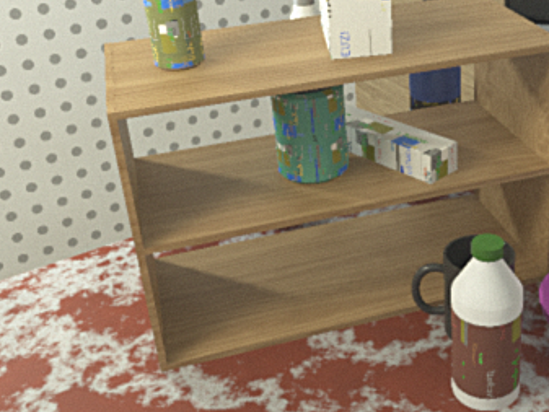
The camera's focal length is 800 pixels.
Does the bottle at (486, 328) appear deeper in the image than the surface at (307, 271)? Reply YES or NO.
NO

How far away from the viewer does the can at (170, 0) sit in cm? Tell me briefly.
Approximately 81.5 cm.

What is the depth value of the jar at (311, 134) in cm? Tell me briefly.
That's 88.9 cm.

